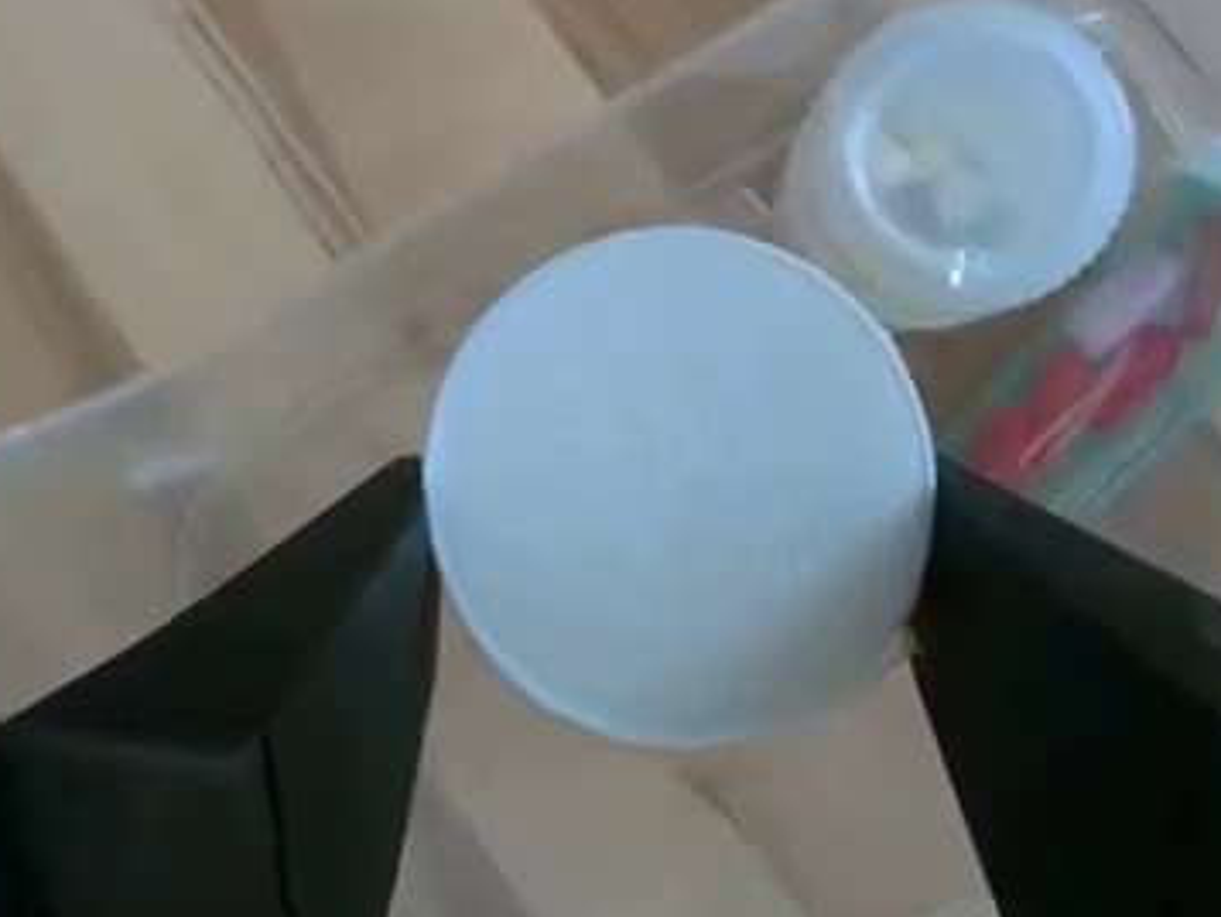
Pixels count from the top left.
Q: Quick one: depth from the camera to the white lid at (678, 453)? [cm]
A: Measured from the camera, the white lid at (678, 453) is 9.4 cm away.
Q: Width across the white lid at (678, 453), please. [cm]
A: The white lid at (678, 453) is approximately 4.3 cm in width.
